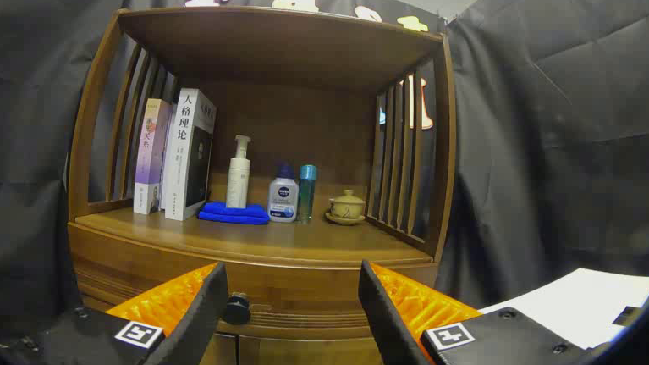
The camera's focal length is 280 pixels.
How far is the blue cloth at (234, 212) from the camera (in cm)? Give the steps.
Physical size ≈ 13.4 cm
Edges: (200, 211), (269, 215)
Size in the image = √((269 − 200)² + (215 − 211)²) = 69 px
Distance = focal length × physical size / size in the image = 280 × 13.4 / 69 = 54.4 cm
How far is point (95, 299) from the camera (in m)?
0.26
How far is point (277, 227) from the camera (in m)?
0.51
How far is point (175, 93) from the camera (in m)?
0.66
